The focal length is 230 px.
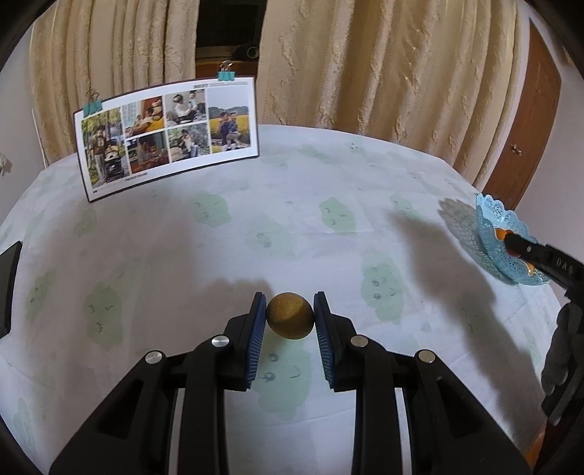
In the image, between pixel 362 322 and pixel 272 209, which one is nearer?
pixel 362 322

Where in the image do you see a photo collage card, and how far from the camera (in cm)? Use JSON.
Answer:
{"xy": [168, 137], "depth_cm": 26.9}

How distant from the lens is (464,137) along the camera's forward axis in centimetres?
68.4

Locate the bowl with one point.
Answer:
(493, 243)

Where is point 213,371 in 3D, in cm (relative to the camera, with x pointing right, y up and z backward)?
(-2.5, -4.2, -6.0)

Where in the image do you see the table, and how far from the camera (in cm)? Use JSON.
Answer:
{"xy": [256, 227], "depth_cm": 23.8}

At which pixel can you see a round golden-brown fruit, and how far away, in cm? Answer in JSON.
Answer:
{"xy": [289, 315], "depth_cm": 11.2}

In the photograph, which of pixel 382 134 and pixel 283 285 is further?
pixel 382 134

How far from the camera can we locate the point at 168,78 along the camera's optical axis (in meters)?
0.407

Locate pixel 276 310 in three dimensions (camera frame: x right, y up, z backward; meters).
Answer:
(-0.007, -0.037, -0.115)

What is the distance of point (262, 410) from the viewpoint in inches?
4.58

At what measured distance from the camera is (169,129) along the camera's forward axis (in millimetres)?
264

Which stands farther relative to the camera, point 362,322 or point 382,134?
point 382,134

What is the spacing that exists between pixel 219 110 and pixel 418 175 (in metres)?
0.414

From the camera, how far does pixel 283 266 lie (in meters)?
0.206

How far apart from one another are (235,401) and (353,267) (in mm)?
159

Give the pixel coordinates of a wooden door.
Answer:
[526,128]

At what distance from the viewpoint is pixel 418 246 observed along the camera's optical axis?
25.1 cm

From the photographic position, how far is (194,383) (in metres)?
0.054

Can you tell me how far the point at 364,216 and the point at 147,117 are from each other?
0.335m

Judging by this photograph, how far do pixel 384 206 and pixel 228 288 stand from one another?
9.53 inches

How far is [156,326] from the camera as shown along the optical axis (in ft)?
0.477
